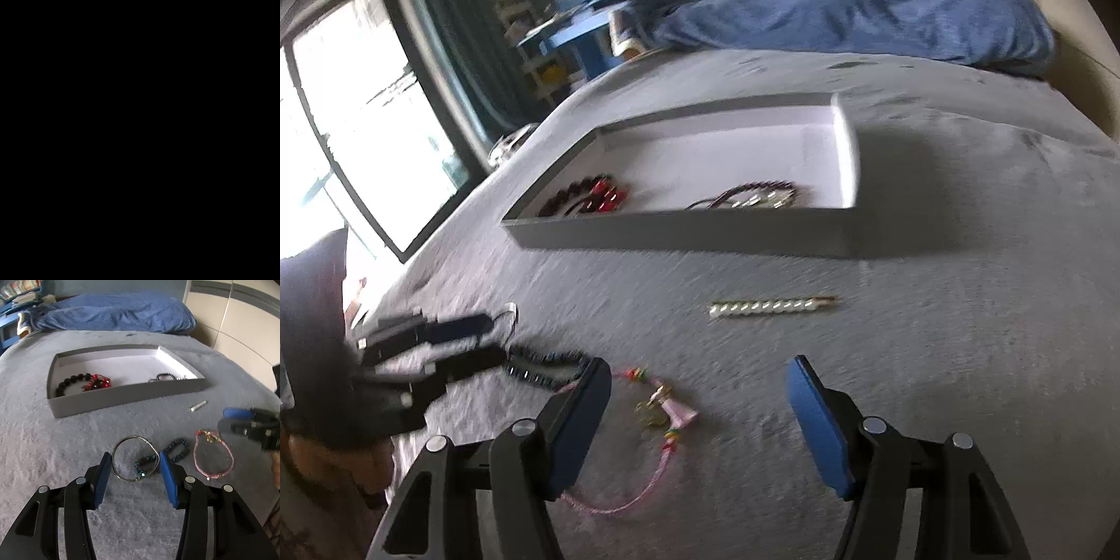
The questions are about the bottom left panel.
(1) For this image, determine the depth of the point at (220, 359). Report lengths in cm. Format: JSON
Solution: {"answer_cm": 58.6}
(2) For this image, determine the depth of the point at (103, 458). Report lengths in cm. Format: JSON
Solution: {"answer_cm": 10.4}
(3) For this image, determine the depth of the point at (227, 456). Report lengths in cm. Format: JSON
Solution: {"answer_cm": 16.0}
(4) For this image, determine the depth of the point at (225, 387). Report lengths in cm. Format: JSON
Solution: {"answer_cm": 33.3}
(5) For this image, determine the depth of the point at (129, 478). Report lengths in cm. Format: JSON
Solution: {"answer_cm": 12.6}
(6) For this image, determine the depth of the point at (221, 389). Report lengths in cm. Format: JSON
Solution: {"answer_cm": 31.3}
